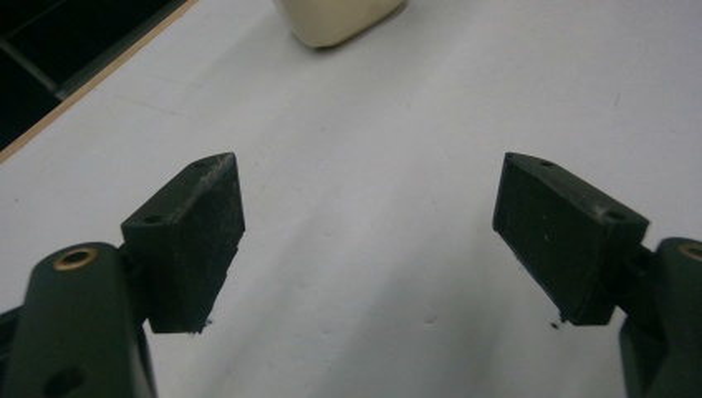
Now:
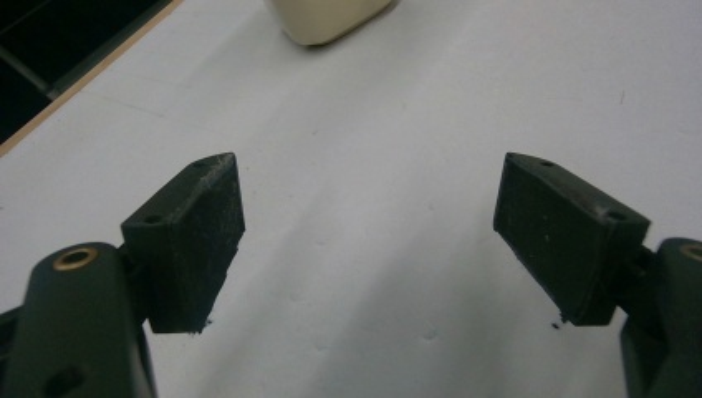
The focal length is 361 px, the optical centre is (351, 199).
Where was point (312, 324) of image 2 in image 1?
[317, 311]
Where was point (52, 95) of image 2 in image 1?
[60, 95]
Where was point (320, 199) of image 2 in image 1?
[326, 194]
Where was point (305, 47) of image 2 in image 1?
[314, 49]
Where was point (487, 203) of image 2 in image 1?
[488, 198]
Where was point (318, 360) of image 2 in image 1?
[323, 345]
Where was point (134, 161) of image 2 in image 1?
[146, 156]
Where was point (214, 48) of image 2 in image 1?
[224, 49]
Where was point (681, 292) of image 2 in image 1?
on the gripper
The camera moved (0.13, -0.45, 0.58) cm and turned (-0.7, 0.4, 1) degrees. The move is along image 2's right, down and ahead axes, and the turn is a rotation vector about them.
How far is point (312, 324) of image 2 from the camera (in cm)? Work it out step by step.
Same point in image 1: (317, 311)
Lens distortion: small
With the camera's turn undone = (317, 311) rotated by (0.7, -0.4, -1) degrees = (317, 307)
Parallax in y = 307 - 324 = -17 px
Pixels from centre = 307 - 199 = 108 px
Depth = (focal length * move down - pixels from centre * move ahead) / parallax = (361 * (-0.45) - 108 * 0.58) / (-17) = (-162.45 - 62.64) / (-17) = -225.09 / (-17) = 13.2 cm
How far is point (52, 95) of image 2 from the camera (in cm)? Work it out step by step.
Same point in image 1: (60, 95)
Lens distortion: small
With the camera's turn undone = (60, 95) rotated by (0.7, -0.4, -1) degrees = (53, 95)
Parallax in x = 53 - 52 = 1 px, too small to triangulate
Depth ~ 128.9 cm
